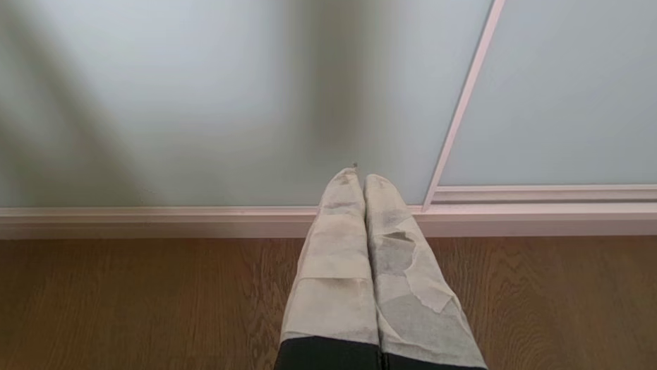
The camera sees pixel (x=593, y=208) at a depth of 33.4 in.
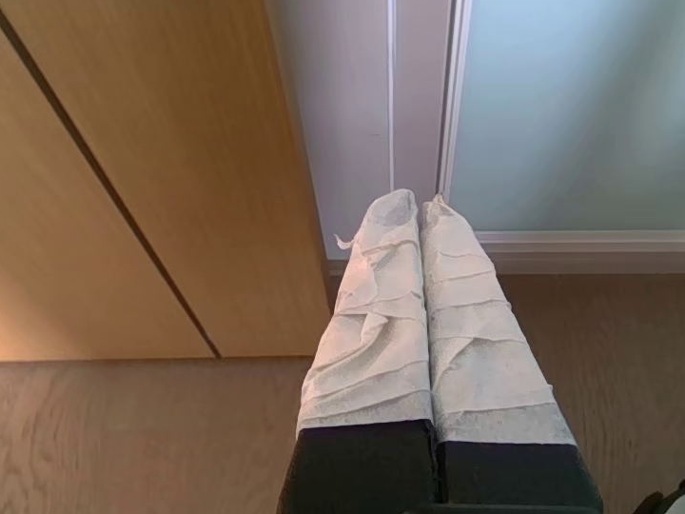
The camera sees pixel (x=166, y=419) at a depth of 32.3 in.
